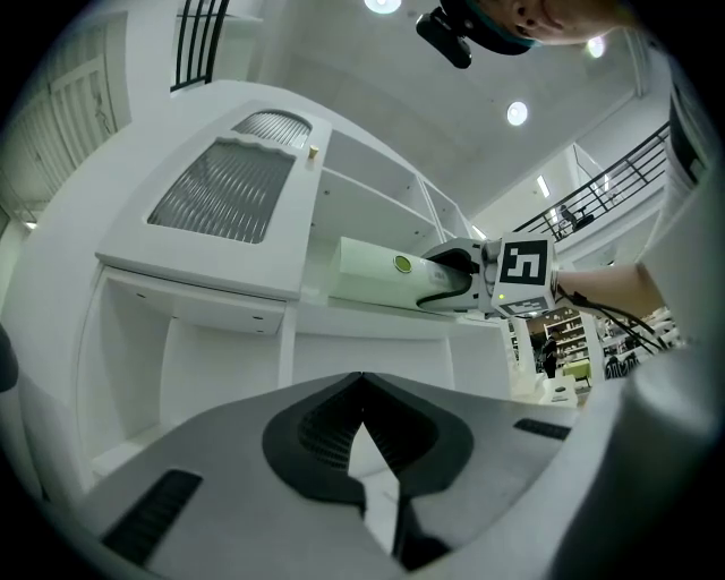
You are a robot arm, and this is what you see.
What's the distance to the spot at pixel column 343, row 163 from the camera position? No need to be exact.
58 cm
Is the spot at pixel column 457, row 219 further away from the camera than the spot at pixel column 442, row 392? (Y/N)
Y
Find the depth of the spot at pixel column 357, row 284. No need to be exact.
22 cm
